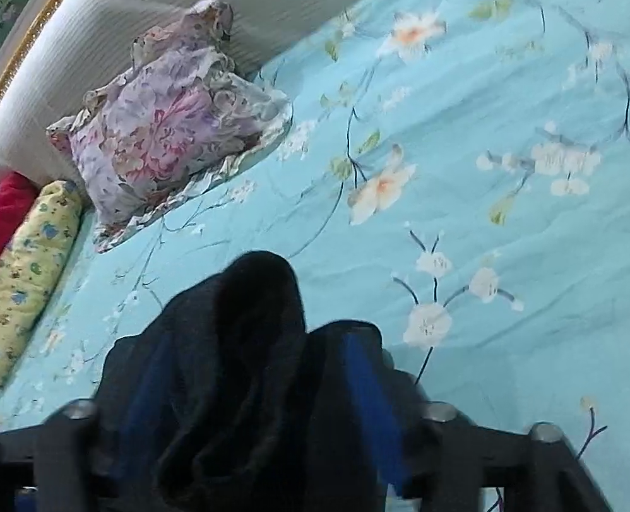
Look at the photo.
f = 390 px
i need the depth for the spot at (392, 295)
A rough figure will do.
225 mm
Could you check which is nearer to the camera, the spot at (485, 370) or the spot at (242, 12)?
the spot at (485, 370)
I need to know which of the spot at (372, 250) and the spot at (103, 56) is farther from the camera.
the spot at (103, 56)
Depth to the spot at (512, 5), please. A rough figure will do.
311 mm
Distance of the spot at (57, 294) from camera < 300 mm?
no
